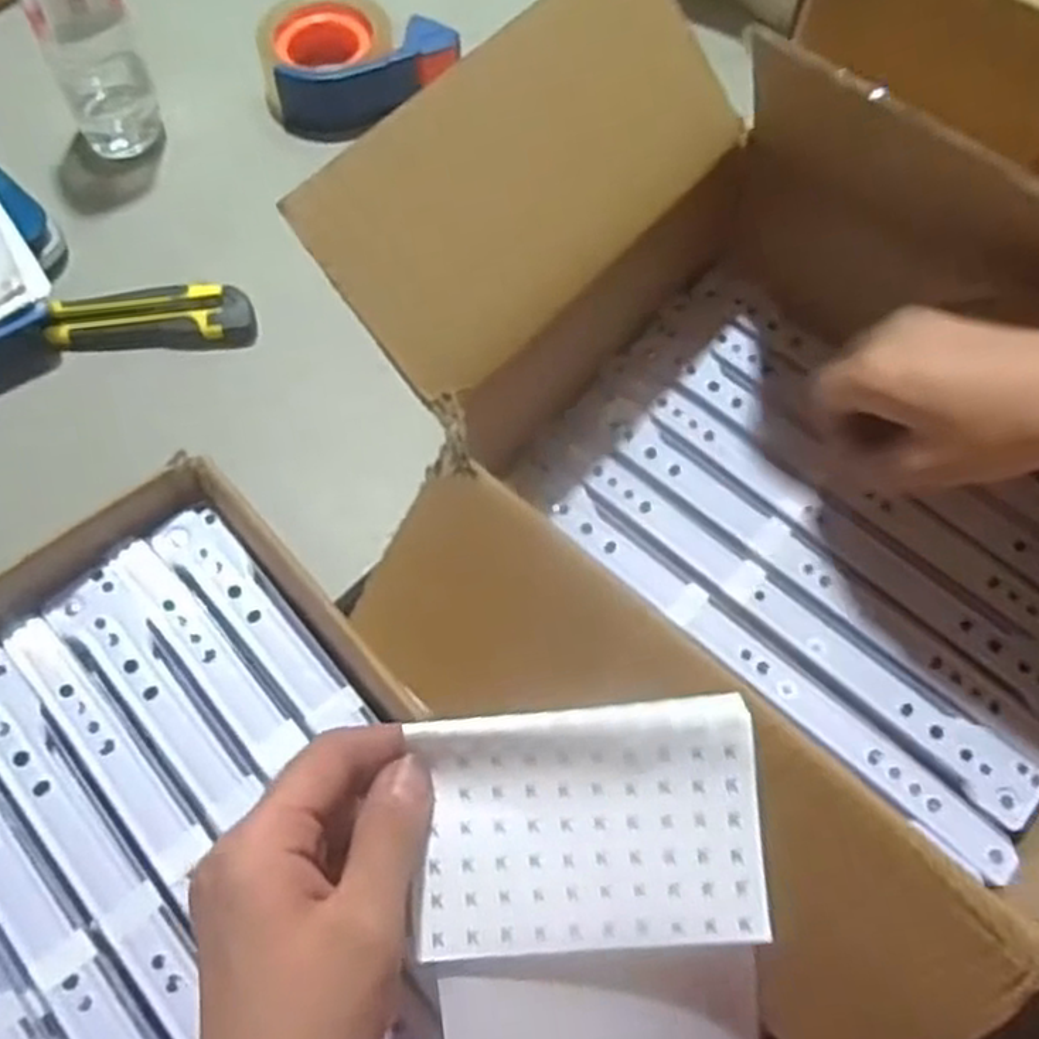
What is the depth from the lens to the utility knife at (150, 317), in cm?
66.0
